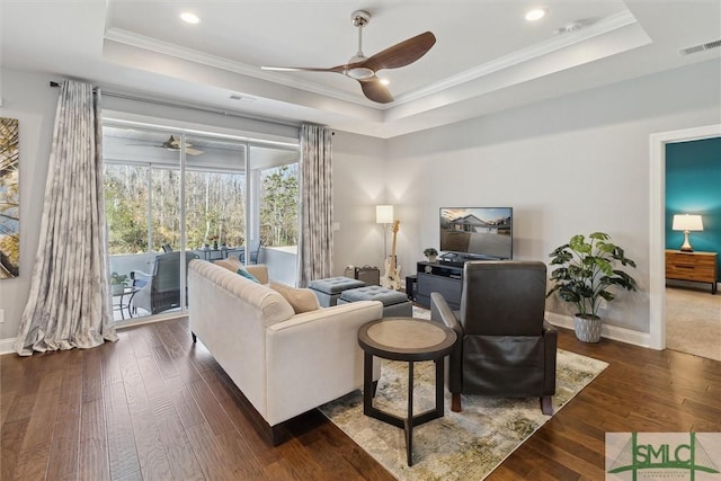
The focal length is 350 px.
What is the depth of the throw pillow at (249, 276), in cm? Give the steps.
Opposite edges: (237, 270), (259, 282)
Physical size: about 23.6 cm
Size in pixels = sqrt((259 - 237)^2 + (282 - 270)^2) = 25 px
Depth = focal length * physical size / size in pixels = 350 * 23.6 / 25 = 330.4 cm
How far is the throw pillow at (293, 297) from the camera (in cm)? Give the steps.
Opposite edges: (270, 288), (317, 297)
Physical size: about 33.0 cm
Size in pixels = sqrt((317 - 270)^2 + (297 - 288)^2) = 48 px
Depth = focal length * physical size / size in pixels = 350 * 33.0 / 48 = 240.6 cm
